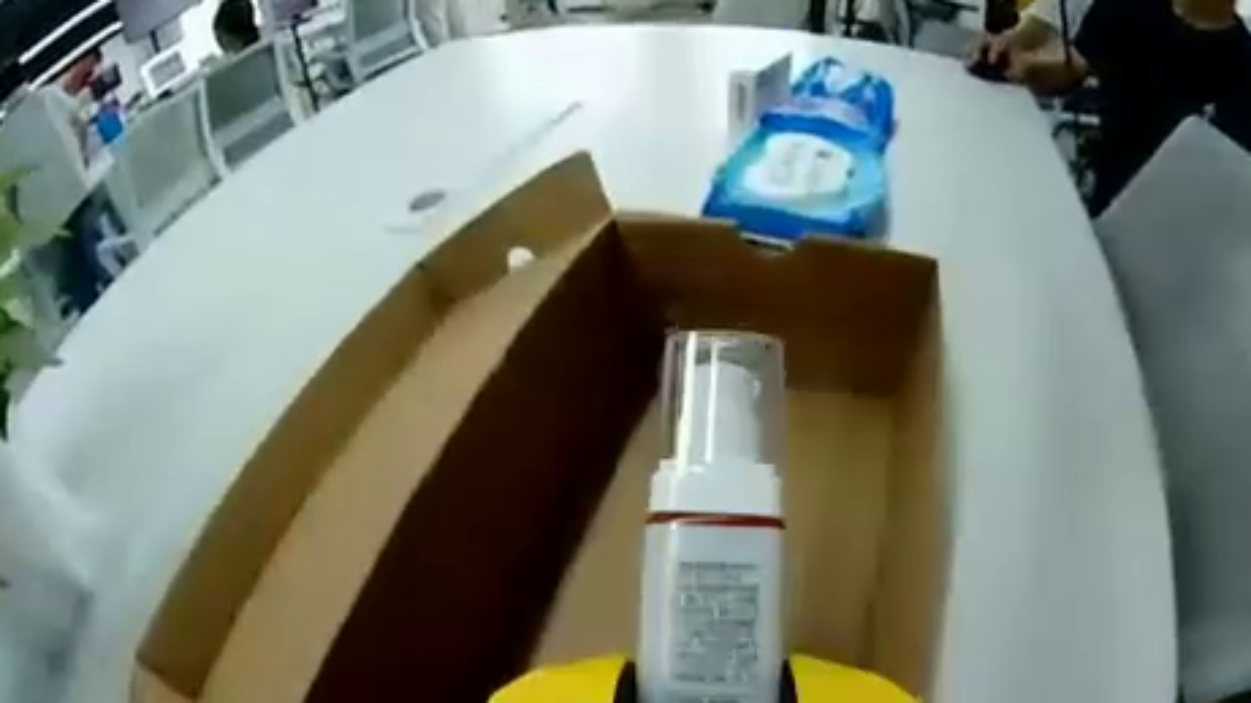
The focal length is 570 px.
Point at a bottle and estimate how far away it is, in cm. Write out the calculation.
Position in the image: (715, 617)
Edges: (639, 613), (781, 616)
Apparent size = sqrt((781 - 639)**2 + (616 - 613)**2) = 142 px
Physical size ~ 2.6 cm
Depth = focal length * physical size / apparent size = 570 * 2.6 / 142 = 10.4 cm
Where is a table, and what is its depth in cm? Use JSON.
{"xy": [248, 362], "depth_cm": 34.5}
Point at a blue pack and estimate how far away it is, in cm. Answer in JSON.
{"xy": [804, 172], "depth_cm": 39.8}
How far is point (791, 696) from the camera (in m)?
0.090
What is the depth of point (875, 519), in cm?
24.7
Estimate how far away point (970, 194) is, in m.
0.457
